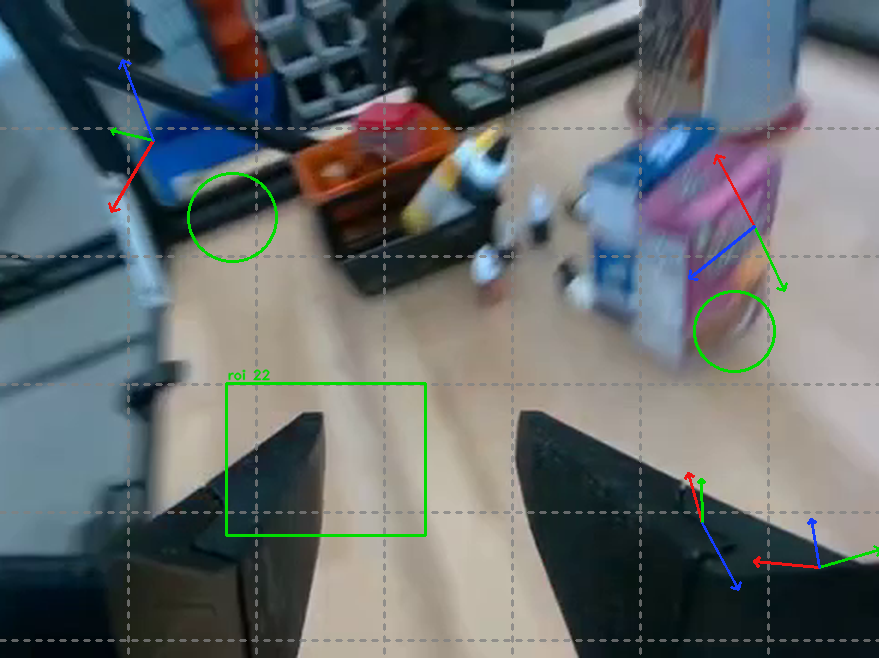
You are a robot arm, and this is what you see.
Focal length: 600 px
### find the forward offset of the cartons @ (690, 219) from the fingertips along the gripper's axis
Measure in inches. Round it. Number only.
9

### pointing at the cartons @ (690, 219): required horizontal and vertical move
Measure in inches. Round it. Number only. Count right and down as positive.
(+6, +0)

